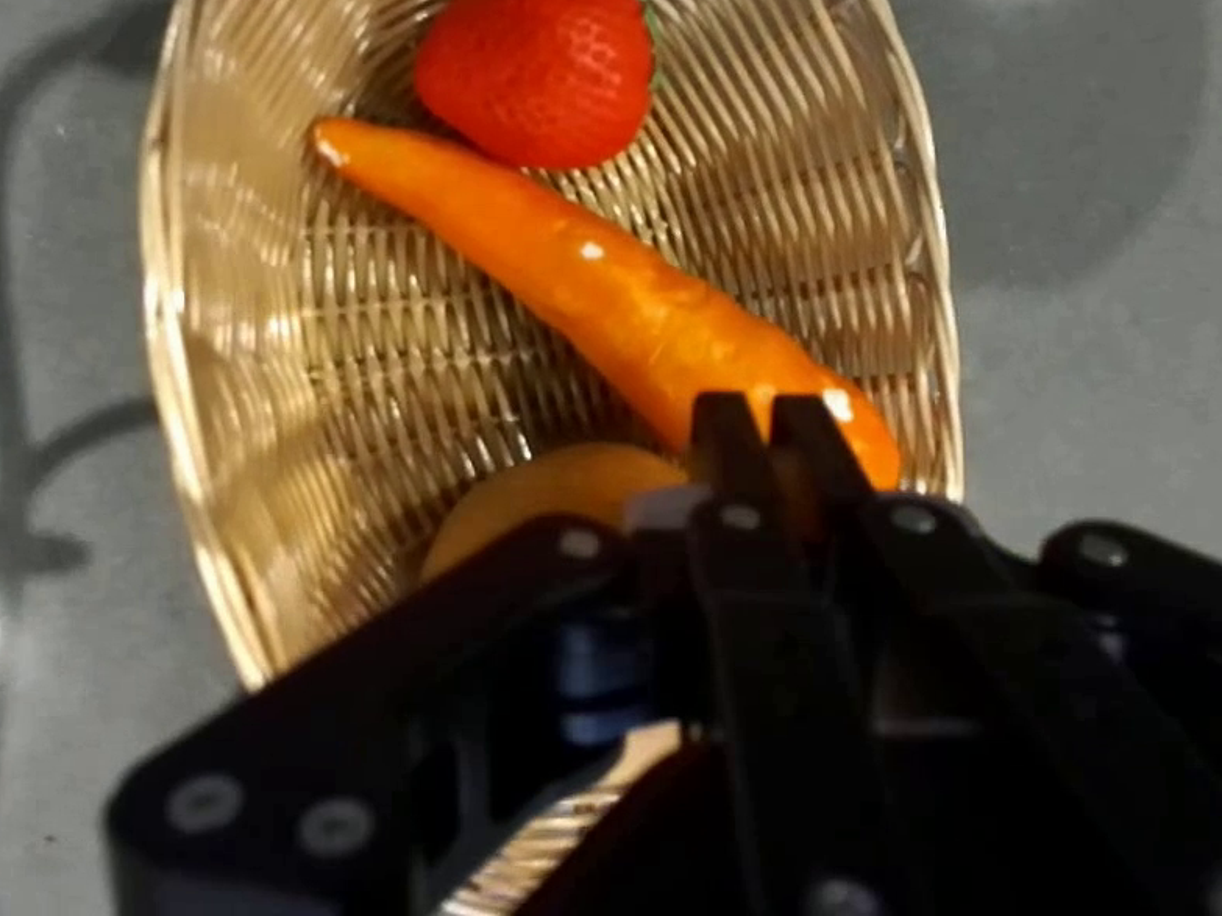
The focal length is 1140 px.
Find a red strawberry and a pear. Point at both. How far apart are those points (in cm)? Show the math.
Red strawberry: at (539, 60), depth ≈ 21.8 cm
Pear: at (543, 484), depth ≈ 22.2 cm
Gap in the image plane ≈ 8.2 cm
Depth gap = 22.2 − 21.8 = 0.4 cm
Straight-line distance = √(gap in the image plane² + depth gap²) = √(8.2² + 0.4²) = 8.2 cm
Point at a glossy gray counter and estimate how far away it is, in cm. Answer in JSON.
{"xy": [1199, 387], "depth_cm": 35.8}
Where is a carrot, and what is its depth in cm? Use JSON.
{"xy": [576, 267], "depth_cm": 23.2}
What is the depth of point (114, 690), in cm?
23.8
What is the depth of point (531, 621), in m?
0.107
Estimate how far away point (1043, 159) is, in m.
0.325
